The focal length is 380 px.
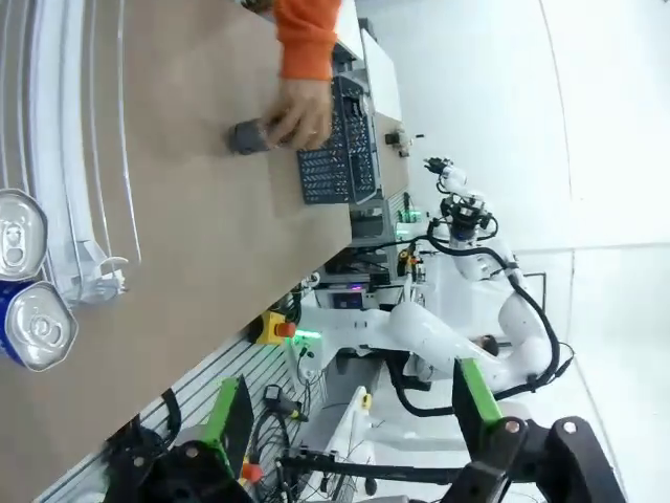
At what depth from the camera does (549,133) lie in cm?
358.7

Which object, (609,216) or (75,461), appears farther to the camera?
(609,216)

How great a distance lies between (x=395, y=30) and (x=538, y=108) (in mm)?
1944

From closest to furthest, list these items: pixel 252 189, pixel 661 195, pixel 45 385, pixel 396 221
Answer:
pixel 45 385, pixel 252 189, pixel 396 221, pixel 661 195

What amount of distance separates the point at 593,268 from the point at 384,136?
291.8cm

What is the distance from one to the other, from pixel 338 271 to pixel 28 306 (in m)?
3.10

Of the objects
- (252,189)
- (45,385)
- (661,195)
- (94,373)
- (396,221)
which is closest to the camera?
(45,385)

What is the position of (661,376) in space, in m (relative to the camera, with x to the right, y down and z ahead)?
(3.121, 1.032, 2.659)

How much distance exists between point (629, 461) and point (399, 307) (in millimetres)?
2493

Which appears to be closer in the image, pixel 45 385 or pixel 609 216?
pixel 45 385

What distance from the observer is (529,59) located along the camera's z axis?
3.47 m

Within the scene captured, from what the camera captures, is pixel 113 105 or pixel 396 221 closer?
pixel 113 105

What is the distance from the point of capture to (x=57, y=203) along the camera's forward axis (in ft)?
0.96

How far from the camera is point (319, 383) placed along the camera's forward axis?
126.6cm

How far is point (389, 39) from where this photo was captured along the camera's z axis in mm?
4010

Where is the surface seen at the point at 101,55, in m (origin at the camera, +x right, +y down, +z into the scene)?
(-0.281, -0.251, 0.325)

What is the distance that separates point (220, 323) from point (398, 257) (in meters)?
2.33

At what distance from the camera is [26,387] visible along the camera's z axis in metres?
0.25

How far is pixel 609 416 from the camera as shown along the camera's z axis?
2494mm

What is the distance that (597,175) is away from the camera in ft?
11.28

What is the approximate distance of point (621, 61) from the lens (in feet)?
9.80

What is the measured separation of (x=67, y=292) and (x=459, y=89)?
442.9 cm

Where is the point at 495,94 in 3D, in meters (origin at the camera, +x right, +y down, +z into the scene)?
(1.729, -1.989, 3.720)
